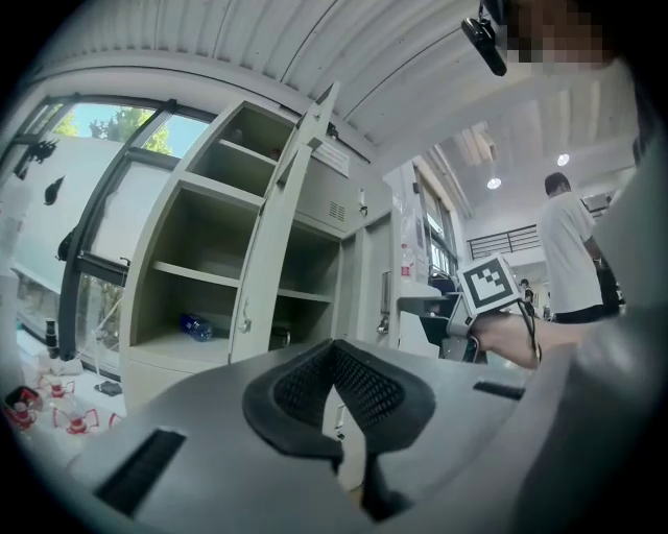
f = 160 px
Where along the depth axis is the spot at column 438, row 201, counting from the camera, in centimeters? 450.8 cm, roughly.
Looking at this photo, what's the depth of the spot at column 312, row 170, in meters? Depth: 0.538 m.
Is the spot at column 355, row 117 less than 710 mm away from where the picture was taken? No.
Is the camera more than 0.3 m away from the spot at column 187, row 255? Yes.
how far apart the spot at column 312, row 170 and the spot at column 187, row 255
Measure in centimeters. ~67.6 cm
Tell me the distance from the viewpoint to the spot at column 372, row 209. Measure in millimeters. That's 711 mm.
